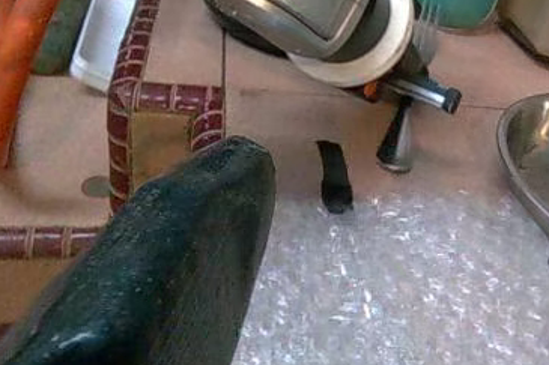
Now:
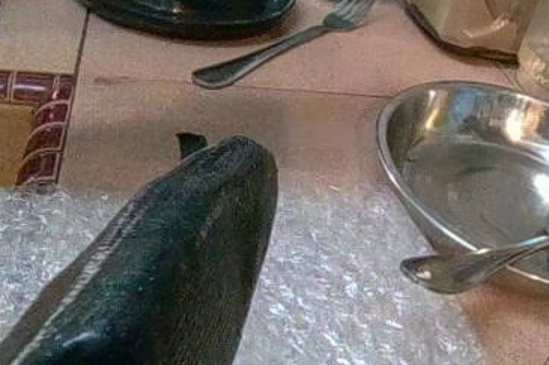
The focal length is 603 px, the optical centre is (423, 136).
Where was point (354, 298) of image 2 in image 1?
[495, 291]
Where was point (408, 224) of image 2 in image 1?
[533, 226]
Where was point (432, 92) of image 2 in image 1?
[547, 104]
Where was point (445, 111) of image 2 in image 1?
out of view
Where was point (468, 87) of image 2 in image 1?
out of view
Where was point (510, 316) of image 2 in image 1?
out of view
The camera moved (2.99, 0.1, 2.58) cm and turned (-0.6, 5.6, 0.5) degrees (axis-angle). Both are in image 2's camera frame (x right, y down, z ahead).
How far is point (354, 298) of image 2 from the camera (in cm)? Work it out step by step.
In image 1: (495, 291)
Lens distortion: small
With the camera's turn undone = (495, 291) rotated by (0.6, -5.6, -0.5) degrees = (437, 283)
Disparity in x = 437 − 354 = 83 px
Pixels from centre = 437 − 423 = 14 px
Depth = (focal length × move right − pixels from centre × move ahead) / disparity = (603 × 2.99 − 14 × 2.58) / 83 = (1802.97 − 36.12) / 83 = 1766.85 / 83 = 21.3 cm
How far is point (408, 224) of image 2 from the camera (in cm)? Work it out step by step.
In image 1: (533, 226)
Lens distortion: small
With the camera's turn undone = (533, 226) rotated by (0.6, -5.6, -0.5) degrees = (474, 218)
Disparity in x = 474 − 408 = 66 px
Pixels from centre = 474 − 423 = 51 px
Depth = (focal length × move right − pixels from centre × move ahead) / disparity = (603 × 2.99 − 51 × 2.58) / 66 = (1802.97 − 131.58) / 66 = 1671.39 / 66 = 25.3 cm
